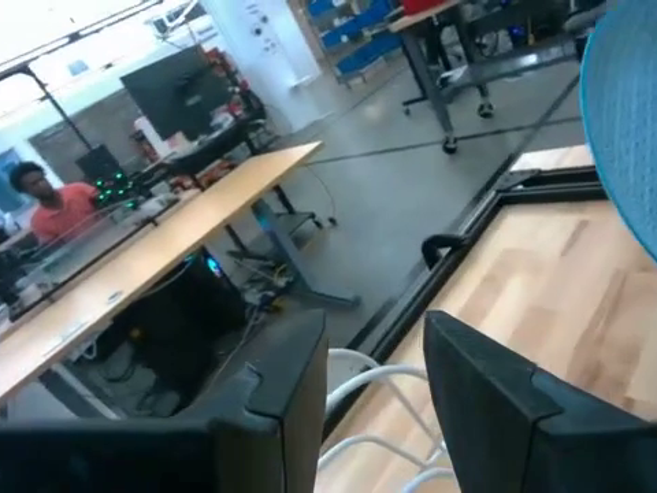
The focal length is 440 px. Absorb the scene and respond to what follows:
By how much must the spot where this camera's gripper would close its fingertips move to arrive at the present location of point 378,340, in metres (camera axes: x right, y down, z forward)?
(0.056, 0.108, 0.496)

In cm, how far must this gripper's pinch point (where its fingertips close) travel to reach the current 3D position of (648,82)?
29.5

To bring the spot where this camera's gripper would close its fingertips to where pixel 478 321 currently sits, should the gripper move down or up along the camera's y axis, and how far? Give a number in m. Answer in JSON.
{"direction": "down", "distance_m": 0.076}

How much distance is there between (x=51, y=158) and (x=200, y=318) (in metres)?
1.986

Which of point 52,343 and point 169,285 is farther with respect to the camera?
point 169,285

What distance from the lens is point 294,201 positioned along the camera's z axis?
3815mm

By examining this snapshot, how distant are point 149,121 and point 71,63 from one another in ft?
7.379

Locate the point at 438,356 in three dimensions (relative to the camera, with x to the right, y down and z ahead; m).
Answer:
(0.023, 0.023, 0.092)

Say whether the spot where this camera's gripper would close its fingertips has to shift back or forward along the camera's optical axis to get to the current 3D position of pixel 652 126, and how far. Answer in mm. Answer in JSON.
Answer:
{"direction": "forward", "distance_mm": 161}

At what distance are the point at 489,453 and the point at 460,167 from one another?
3131 millimetres

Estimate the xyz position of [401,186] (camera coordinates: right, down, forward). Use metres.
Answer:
(0.536, -0.434, 3.241)

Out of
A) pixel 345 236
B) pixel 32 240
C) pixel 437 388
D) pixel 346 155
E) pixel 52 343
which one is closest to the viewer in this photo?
pixel 437 388

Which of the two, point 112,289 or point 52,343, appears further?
point 112,289

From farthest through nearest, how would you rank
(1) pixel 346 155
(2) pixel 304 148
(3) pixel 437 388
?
(1) pixel 346 155, (2) pixel 304 148, (3) pixel 437 388

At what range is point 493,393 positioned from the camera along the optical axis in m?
0.069

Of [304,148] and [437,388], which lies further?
[304,148]

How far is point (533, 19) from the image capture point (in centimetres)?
306.9

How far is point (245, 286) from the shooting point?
2.976 metres

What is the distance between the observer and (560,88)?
3262 millimetres

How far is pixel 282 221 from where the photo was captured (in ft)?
11.229

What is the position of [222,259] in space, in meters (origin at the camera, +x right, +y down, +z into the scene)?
(-0.777, 0.097, 3.269)

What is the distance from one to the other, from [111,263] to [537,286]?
2.062 meters

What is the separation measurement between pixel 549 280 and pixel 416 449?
0.275m

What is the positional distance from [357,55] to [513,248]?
5525 mm

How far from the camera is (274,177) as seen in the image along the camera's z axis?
6.689ft

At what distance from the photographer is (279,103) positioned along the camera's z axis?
18.404 ft

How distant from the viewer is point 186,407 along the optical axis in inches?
88.38
